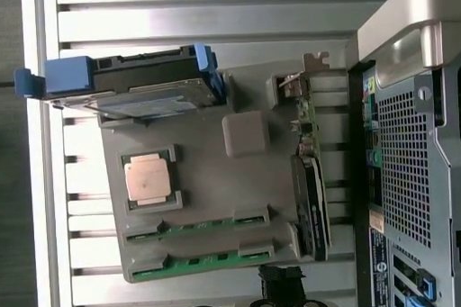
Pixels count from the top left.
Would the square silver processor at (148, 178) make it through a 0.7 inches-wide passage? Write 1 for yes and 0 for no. 0
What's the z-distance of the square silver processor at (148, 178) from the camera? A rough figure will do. The camera is 35 centimetres from the square silver processor at (148, 178).
